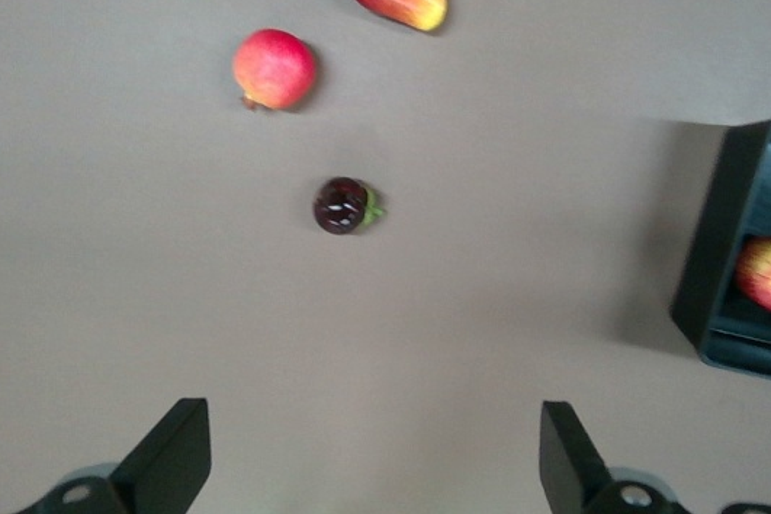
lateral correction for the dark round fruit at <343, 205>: Left
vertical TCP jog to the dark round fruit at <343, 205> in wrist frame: 38 millimetres up
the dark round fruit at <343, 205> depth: 583 millimetres
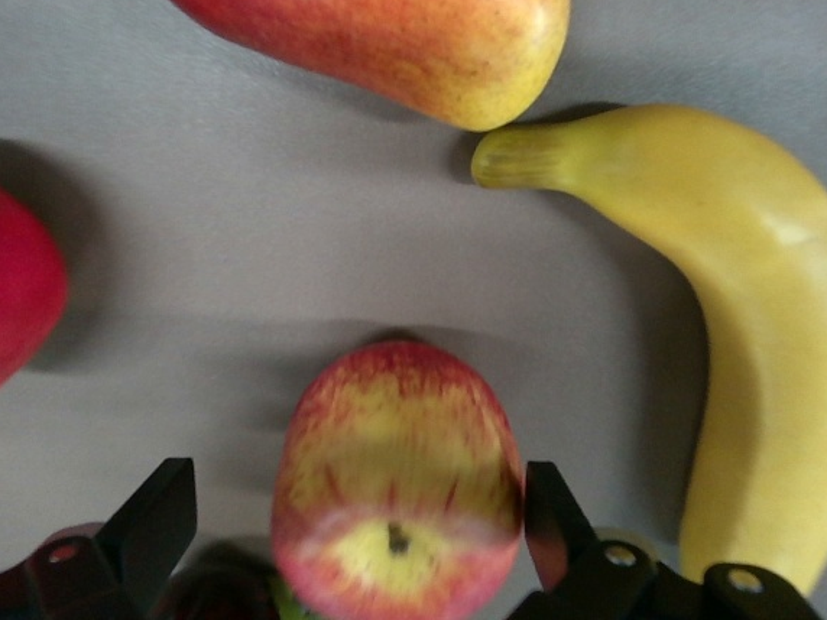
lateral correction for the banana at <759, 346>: Right
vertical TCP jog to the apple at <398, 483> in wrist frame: 17 millimetres up
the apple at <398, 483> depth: 132 millimetres
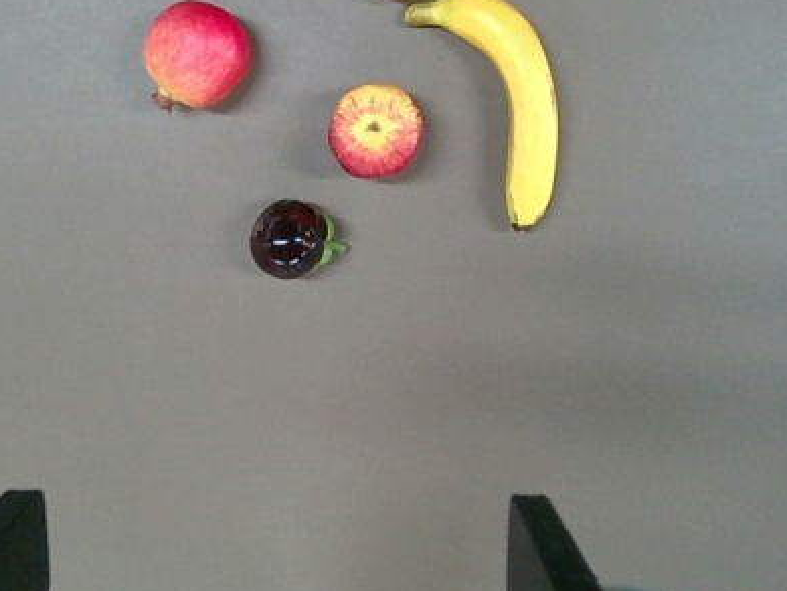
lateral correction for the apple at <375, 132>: Right
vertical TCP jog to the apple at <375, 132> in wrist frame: 103 millimetres up
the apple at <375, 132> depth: 564 millimetres
